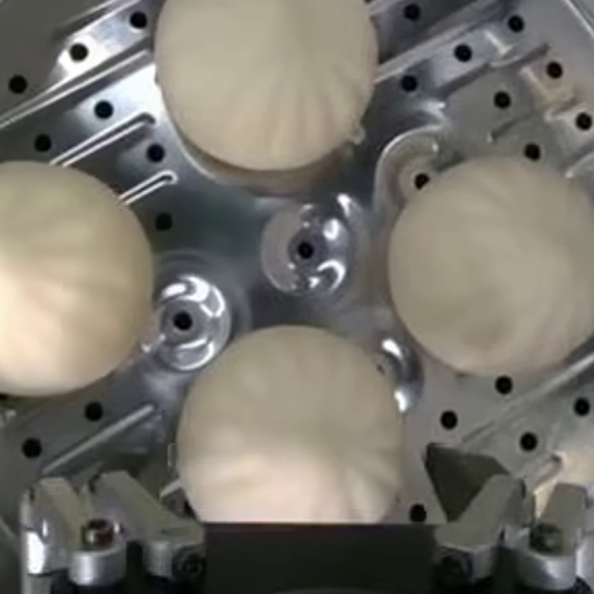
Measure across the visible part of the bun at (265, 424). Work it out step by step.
True size ≈ 7.7 cm
Edges: (179, 424), (402, 424)
Size in the image = 402 - 179 = 223 px
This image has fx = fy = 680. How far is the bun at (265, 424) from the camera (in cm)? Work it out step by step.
Distance from the camera = focal length · true size / size in the image = 680 · 7.7 / 223 = 23.5 cm
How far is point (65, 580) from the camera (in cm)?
14.3
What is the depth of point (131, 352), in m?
0.221
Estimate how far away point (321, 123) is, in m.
0.221
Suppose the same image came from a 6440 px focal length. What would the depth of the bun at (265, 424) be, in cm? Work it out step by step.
Distance from the camera = focal length · true size / size in the image = 6440 · 7.7 / 223 = 222.4 cm
